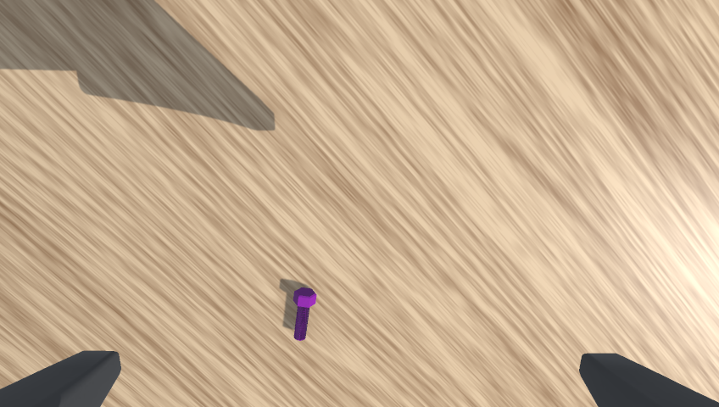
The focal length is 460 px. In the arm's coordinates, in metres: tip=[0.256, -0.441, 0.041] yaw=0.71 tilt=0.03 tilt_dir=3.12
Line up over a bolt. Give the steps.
Bolt: pixel (303, 310)
Where the gripper would land: (358, 231)
Offset right in the picture ≈ -0.021 m
Offset up in the picture ≈ -0.031 m
Picture right, in the arm's axes = (cos(yaw), sin(yaw)) = (cos(0.71), sin(0.71)) = (0.758, 0.652)
Picture up, in the arm's axes = (-sin(yaw), cos(yaw)) = (-0.652, 0.758)
Move = offset right × picture right + offset up × picture up = -0.021 × (0.758, 0.652) + (-0.031) × (-0.652, 0.758) = (0.004, -0.037) m
New position = tip + move = (0.256, -0.441) + (0.004, -0.037) = (0.260, -0.478) m
Distance to move = √(0.004² + (-0.037)²) = 0.037 m
Lined up before moving (within 0.02 m)? 0.037 ≥ 0.02, so no
